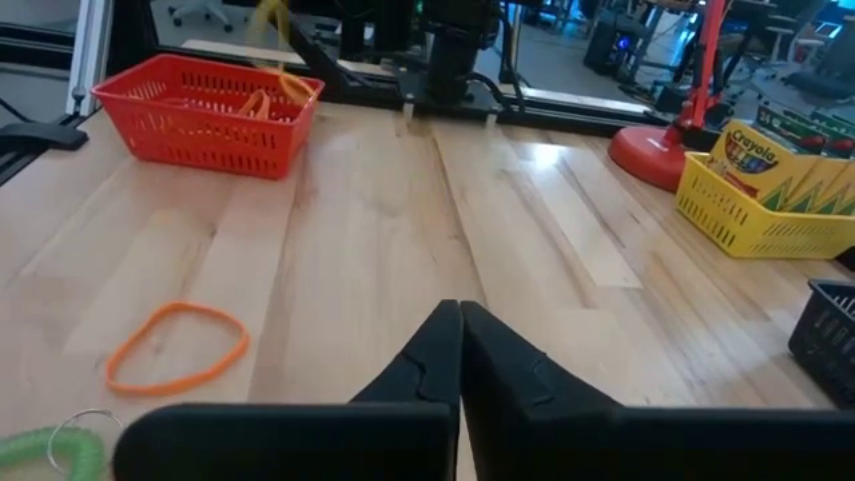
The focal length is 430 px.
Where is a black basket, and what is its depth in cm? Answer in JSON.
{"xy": [823, 334], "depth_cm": 27.3}
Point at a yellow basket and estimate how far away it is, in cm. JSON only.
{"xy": [752, 231], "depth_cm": 36.7}
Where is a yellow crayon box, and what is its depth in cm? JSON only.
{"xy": [762, 166], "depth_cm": 37.4}
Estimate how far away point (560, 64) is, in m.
3.894
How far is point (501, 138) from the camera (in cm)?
53.3
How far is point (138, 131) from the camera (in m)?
0.334
